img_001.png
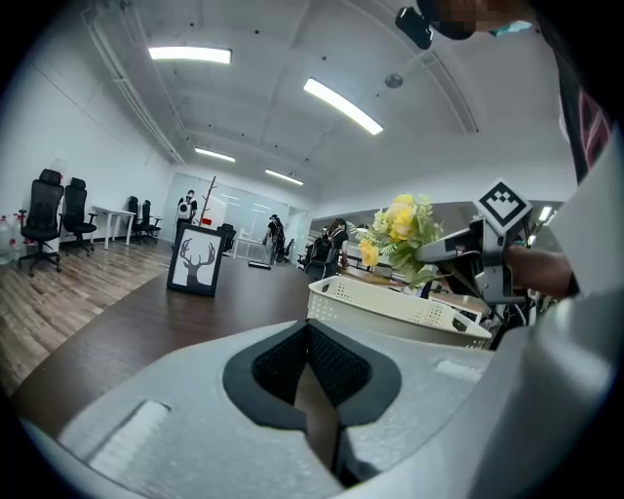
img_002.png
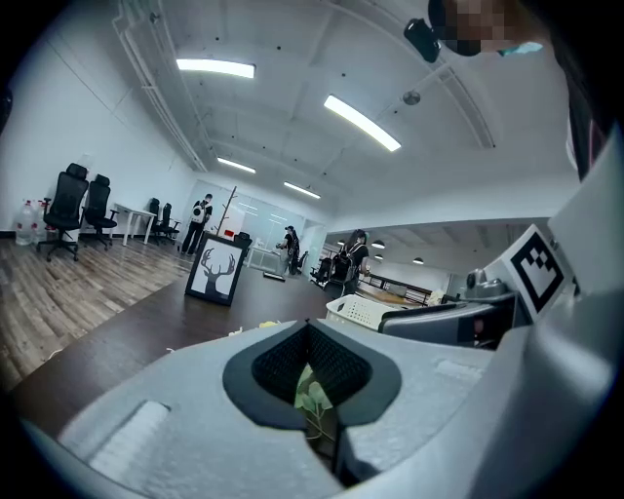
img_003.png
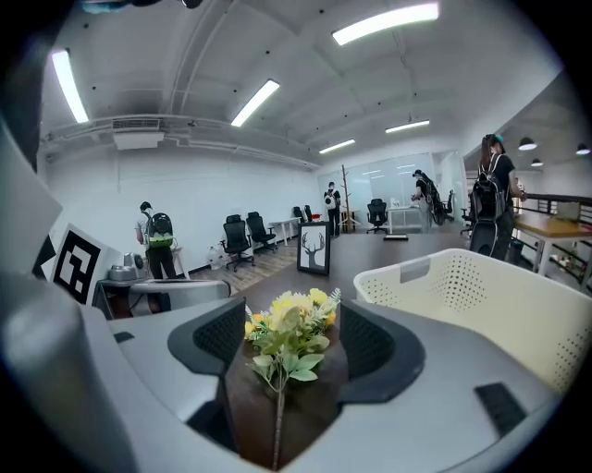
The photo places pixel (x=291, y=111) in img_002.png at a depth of two hundred fifty-one centimetres.
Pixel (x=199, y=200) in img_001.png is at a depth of four hundred eight centimetres.
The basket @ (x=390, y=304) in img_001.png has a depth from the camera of forty centimetres.
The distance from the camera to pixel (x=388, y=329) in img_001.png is twenty centimetres.
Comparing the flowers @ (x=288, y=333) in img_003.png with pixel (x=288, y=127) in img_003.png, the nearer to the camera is the flowers @ (x=288, y=333) in img_003.png.
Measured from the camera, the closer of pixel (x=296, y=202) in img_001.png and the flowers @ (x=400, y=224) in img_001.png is the flowers @ (x=400, y=224) in img_001.png.
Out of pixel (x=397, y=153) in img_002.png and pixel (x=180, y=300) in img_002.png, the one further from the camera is pixel (x=397, y=153) in img_002.png.
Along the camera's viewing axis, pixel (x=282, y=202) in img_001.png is five hundred fifteen centimetres out.
